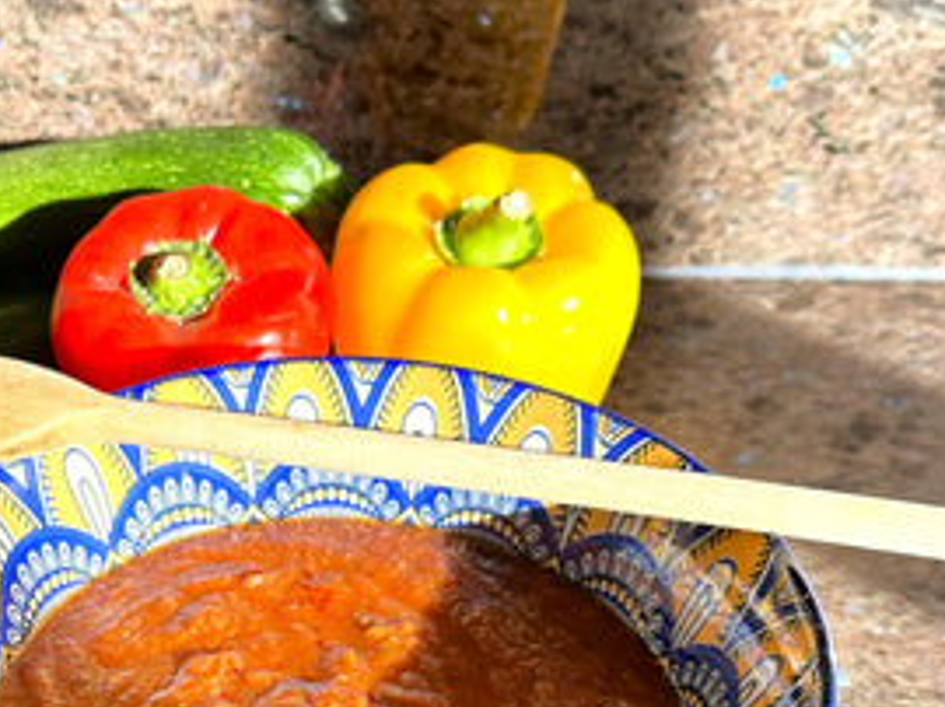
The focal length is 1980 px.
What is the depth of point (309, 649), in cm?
44.3
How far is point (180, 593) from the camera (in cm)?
45.8
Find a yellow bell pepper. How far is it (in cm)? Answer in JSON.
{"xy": [488, 271], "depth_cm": 54.6}
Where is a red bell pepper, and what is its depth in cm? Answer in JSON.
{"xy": [190, 288], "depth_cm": 54.6}
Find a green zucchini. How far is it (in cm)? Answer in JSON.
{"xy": [5, 218], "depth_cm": 58.8}
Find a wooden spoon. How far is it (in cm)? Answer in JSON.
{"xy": [82, 414], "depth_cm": 43.9}
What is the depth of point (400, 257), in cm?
55.3
